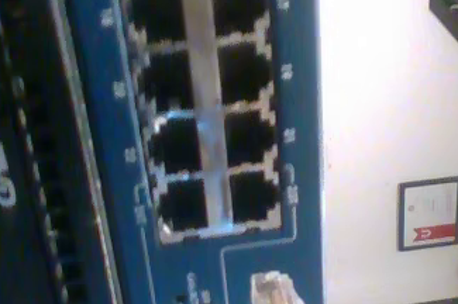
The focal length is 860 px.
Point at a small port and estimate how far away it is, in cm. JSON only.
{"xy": [248, 134], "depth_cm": 17.3}
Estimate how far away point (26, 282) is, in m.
0.17
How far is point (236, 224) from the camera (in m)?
0.18
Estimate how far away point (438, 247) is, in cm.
320.6
